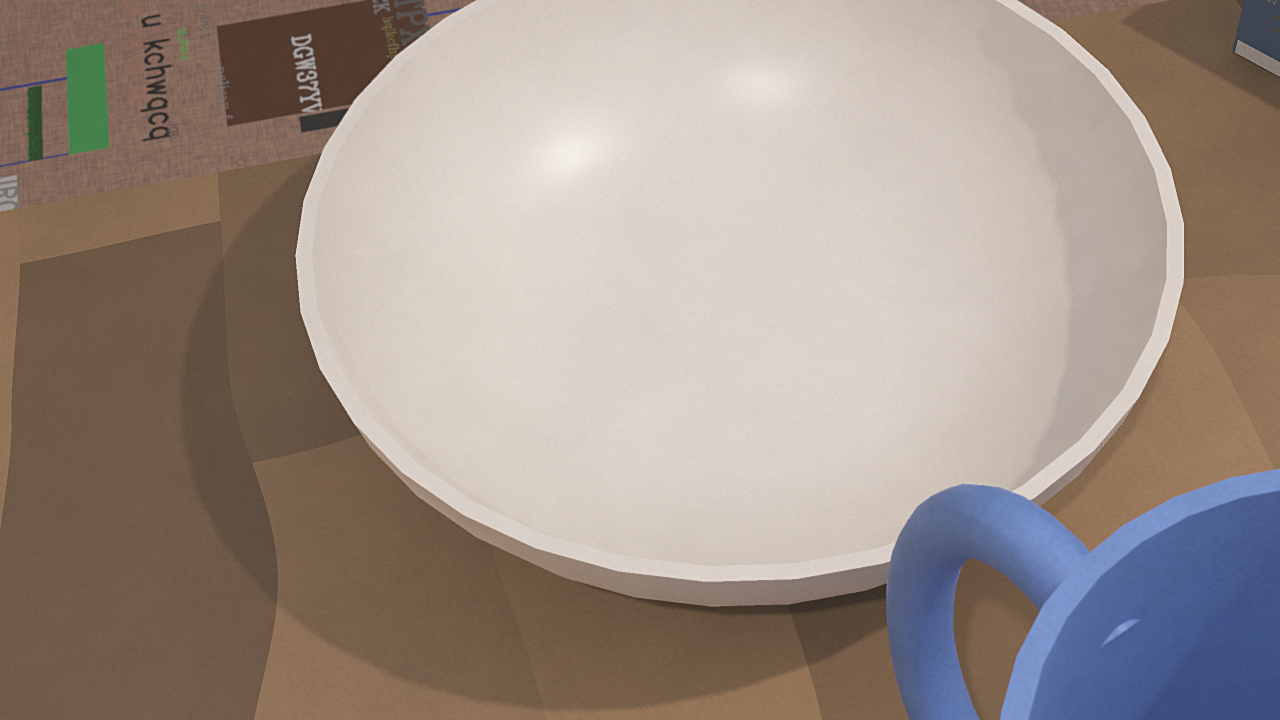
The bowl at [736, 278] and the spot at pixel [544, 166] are 4.8 centimetres apart.
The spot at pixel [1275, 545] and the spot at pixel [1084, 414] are 11.2 centimetres apart.
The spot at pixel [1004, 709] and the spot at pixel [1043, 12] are 131.0 centimetres apart.
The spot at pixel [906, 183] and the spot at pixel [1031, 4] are 110.8 centimetres apart.
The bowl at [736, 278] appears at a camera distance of 40.8 centimetres.
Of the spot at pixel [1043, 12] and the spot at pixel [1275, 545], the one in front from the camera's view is the spot at pixel [1275, 545].
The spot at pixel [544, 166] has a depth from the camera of 41.9 centimetres.
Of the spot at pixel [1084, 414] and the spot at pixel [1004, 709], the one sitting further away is the spot at pixel [1084, 414].
